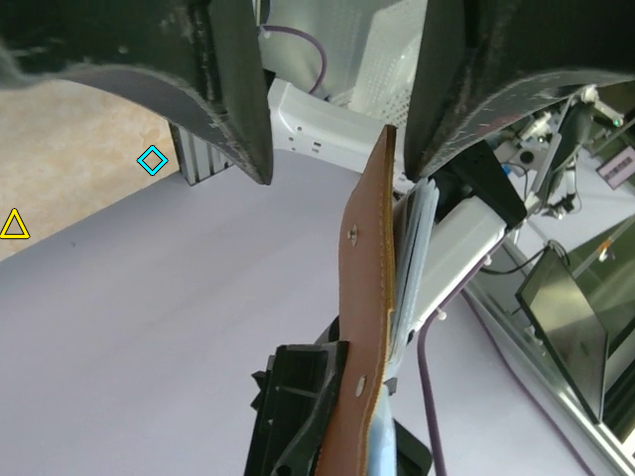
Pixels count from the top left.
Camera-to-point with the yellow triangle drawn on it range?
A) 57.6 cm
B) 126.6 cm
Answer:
A) 57.6 cm
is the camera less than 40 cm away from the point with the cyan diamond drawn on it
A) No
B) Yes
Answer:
A) No
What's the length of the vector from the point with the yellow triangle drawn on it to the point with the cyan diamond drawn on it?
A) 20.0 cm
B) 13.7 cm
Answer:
A) 20.0 cm
